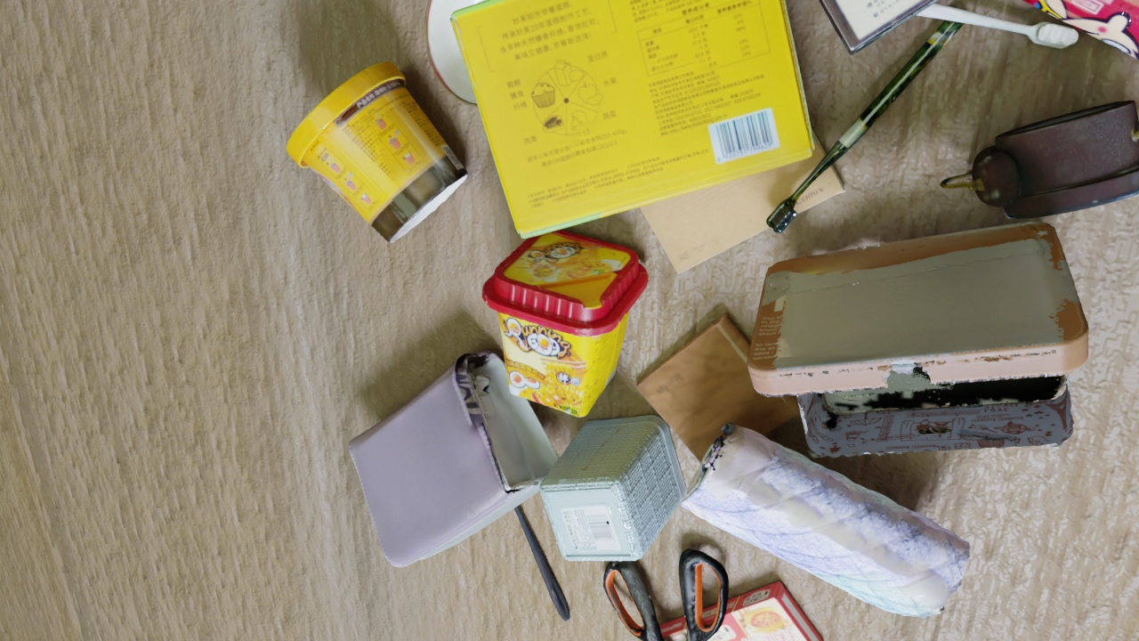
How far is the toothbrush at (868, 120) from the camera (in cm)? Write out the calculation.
Edge pixels: (952, 21), (771, 229)
Actual span across the line of sight ≈ 19.1 cm
Apparent span = √((952 − 771)² + (229 − 21)²) = 276 px
Focal length ≈ 820 px
Depth = focal length × actual span ÷ apparent span = 820 × 19.1 ÷ 276 = 56.7 cm
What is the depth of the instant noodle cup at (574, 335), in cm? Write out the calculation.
Edge pixels: (584, 235), (523, 398)
Actual span across the line of sight ≈ 14.7 cm
Apparent span = √((584 − 523)² + (398 − 235)²) = 174 px
Depth = focal length × actual span ÷ apparent span = 820 × 14.7 ÷ 174 = 69.3 cm
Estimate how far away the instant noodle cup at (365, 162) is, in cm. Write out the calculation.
Edge pixels: (325, 96), (437, 208)
Actual span across the line of sight ≈ 13.6 cm
Apparent span = √((437 − 325)² + (208 − 96)²) = 158 px
Depth = focal length × actual span ÷ apparent span = 820 × 13.6 ÷ 158 = 70.6 cm
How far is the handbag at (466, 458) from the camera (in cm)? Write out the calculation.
Edge pixels: (368, 508), (532, 406)
Actual span across the line of sight ≈ 18.9 cm
Apparent span = √((532 − 368)² + (508 − 406)²) = 193 px
Depth = focal length × actual span ÷ apparent span = 820 × 18.9 ÷ 193 = 80.3 cm
